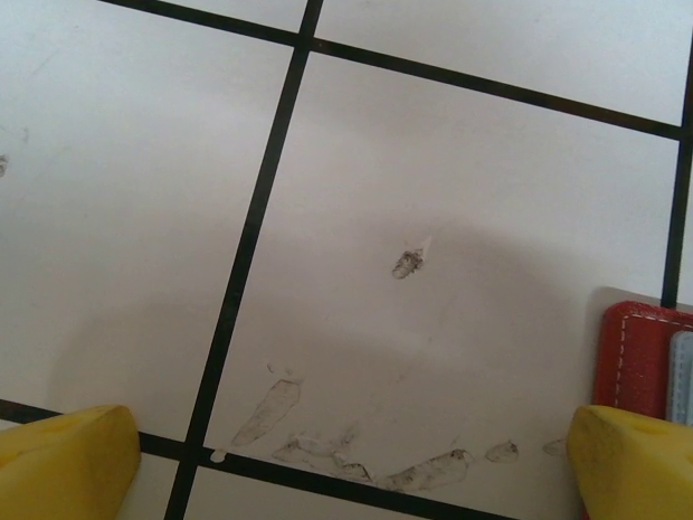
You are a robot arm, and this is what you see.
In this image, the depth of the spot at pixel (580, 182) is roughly 10.8 cm.
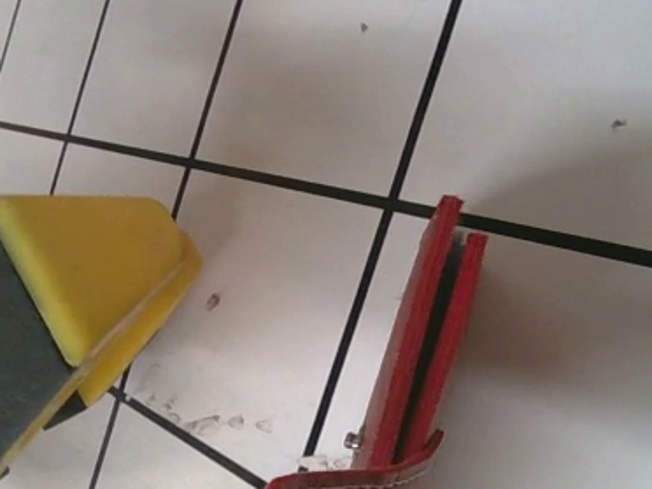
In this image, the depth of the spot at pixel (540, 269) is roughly 18.8 cm.
